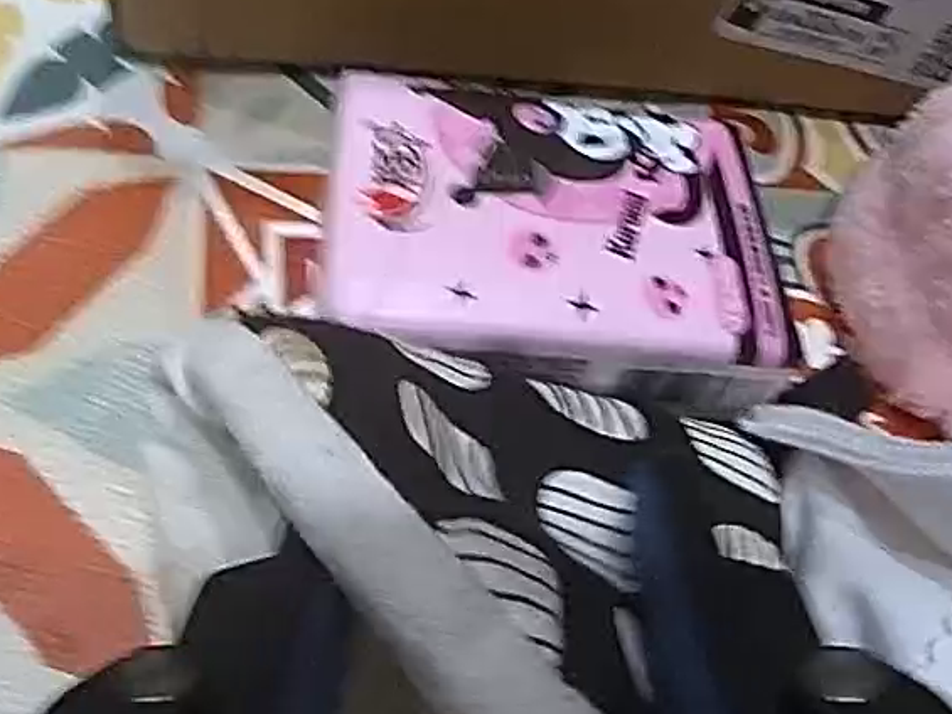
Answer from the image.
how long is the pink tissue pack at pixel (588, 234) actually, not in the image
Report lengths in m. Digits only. 0.069
